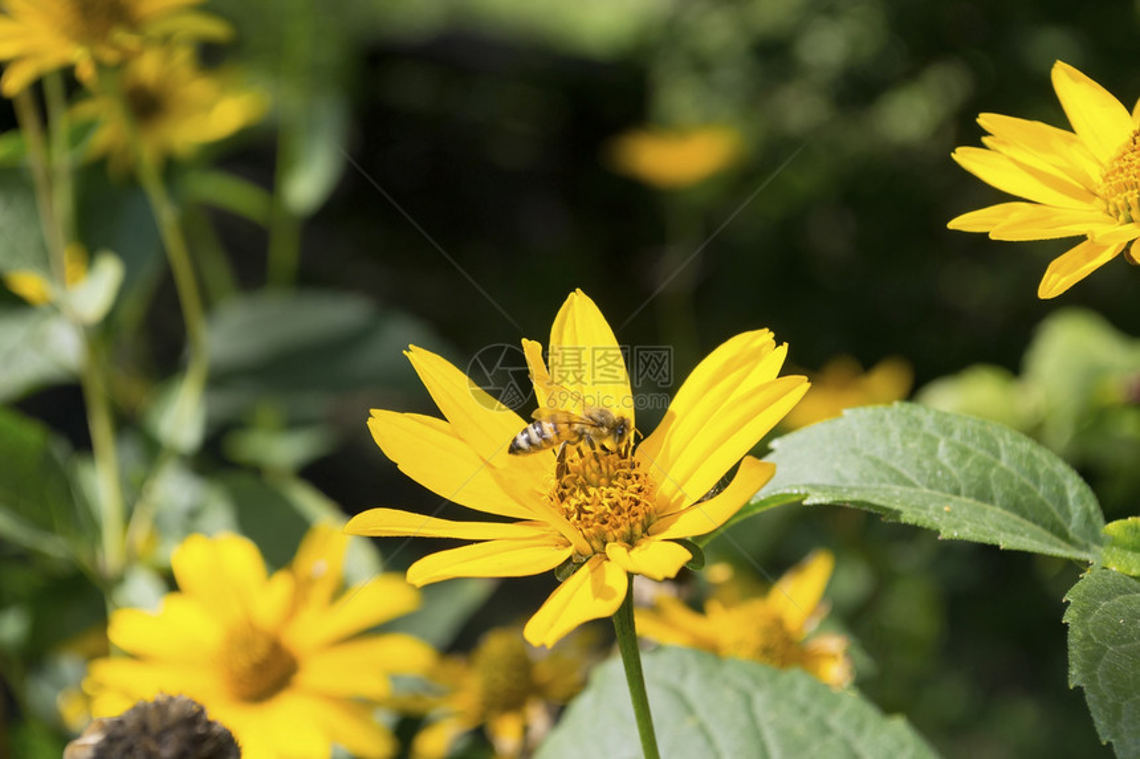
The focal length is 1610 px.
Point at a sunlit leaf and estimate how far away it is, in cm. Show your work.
Location: (944, 478)
Opposite edges: (774, 441), (1103, 518)
Span in pixels = sqrt((1103 - 774)^2 + (518 - 441)^2) = 338 px
Real span: about 4.4 cm
Distance = focal length * real span / span in pixels = 1610 * 4.4 / 338 = 21.0 cm
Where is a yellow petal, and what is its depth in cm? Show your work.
Location: (432, 525)
Opposite edges: (345, 525), (541, 533)
Span in pixels = sqrt((541 - 345)^2 + (533 - 525)^2) = 196 px
Real span: about 2.4 cm
Distance = focal length * real span / span in pixels = 1610 * 2.4 / 196 = 19.7 cm
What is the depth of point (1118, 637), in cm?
19.0
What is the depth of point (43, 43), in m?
0.297
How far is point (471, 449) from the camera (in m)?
0.216
